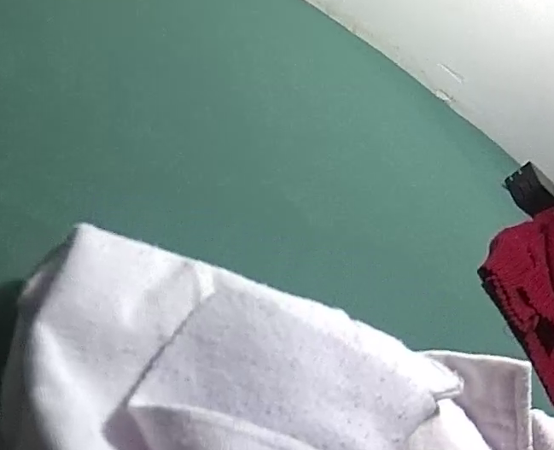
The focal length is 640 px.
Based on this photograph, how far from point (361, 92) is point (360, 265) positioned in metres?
0.229

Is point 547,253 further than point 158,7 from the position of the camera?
Yes

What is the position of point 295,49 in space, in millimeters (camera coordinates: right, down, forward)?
(17, -139, 491)

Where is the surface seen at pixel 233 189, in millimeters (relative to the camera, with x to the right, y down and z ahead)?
(-21, -17, 307)

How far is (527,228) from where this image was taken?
23.39 inches

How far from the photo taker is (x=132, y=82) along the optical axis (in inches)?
12.19

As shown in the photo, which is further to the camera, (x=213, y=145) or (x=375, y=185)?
(x=375, y=185)

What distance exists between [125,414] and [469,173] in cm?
52.5

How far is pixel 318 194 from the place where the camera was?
0.364 m

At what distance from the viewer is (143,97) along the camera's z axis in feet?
1.009

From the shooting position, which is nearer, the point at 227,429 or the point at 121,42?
the point at 227,429

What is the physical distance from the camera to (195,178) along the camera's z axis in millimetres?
292

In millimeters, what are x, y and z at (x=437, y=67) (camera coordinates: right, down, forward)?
(182, -181, 693)

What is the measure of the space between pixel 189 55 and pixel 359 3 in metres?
0.321

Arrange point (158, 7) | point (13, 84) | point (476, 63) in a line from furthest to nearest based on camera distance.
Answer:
point (476, 63), point (158, 7), point (13, 84)

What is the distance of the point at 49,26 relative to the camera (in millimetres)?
294

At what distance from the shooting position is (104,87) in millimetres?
291

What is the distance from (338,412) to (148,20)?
0.279 metres

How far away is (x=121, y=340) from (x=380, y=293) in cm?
20.8

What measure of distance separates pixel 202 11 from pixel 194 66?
3.32 inches

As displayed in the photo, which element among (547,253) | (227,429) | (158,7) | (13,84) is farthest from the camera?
(547,253)

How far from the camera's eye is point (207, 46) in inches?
15.48

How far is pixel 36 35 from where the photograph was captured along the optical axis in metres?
0.283
